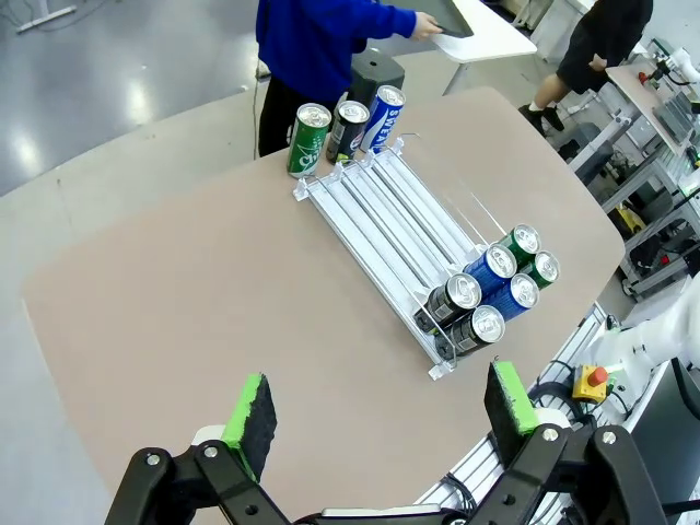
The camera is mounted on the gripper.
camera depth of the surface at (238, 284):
56.2 cm.
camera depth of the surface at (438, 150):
79.5 cm.
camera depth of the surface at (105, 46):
183.9 cm.
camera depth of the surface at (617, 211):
207.3 cm.
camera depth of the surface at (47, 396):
105.7 cm.
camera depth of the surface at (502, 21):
128.4 cm.
